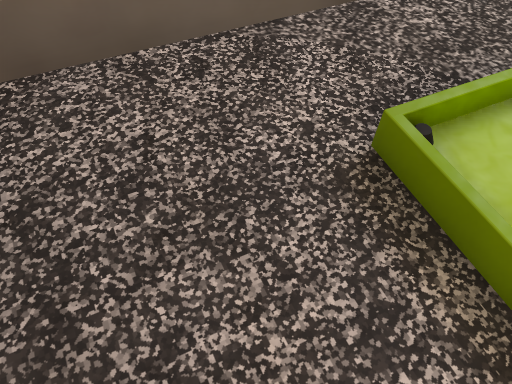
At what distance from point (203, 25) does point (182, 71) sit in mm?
1074

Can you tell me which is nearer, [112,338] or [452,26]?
[112,338]

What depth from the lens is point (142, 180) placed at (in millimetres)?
406

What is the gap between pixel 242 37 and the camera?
55.7 cm

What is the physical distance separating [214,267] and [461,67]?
0.416 metres

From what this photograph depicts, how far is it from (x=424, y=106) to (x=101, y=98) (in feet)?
1.144

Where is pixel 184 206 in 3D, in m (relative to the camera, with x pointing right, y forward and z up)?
(-0.067, 0.389, -0.014)

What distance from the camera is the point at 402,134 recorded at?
0.389 m

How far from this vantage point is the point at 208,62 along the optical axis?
52.2 centimetres

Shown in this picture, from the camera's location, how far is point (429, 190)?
0.380m

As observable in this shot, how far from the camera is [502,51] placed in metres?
0.560

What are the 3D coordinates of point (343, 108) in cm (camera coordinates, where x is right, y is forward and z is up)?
(10.1, 48.0, 9.6)

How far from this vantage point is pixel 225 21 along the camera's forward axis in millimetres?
1508

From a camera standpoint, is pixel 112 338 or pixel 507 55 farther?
pixel 507 55

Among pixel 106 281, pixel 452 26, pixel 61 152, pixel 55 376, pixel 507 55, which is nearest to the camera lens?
pixel 55 376

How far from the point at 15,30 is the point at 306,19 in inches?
40.59

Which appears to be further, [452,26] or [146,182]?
[452,26]

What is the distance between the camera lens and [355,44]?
0.557 m

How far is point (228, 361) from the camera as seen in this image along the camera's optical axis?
1.009 feet

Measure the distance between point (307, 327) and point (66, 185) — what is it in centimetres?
26.0

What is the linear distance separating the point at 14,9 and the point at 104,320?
1.201 meters

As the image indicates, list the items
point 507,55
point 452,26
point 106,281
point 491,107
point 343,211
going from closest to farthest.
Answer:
point 106,281 → point 343,211 → point 491,107 → point 507,55 → point 452,26

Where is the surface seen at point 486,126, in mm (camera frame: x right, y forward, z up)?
(246, 444, 70)
